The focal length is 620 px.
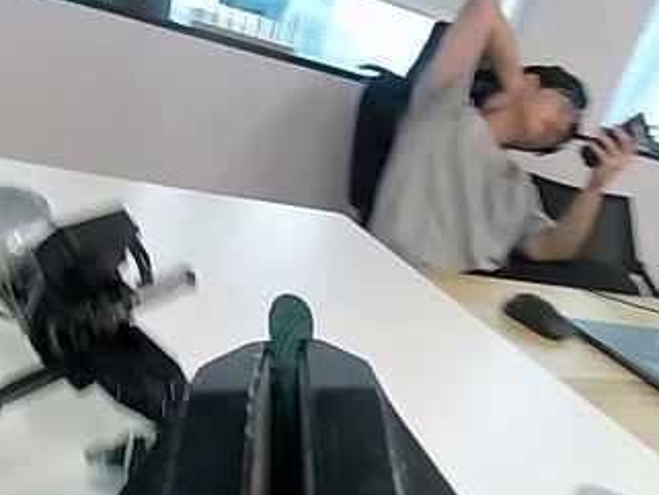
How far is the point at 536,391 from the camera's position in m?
0.650

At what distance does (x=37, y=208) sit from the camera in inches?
13.85

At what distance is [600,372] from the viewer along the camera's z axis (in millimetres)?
767

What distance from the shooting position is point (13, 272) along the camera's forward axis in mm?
321

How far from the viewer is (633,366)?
806mm

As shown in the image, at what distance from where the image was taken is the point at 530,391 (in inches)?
25.48

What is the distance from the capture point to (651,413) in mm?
682

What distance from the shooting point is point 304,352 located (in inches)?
3.38
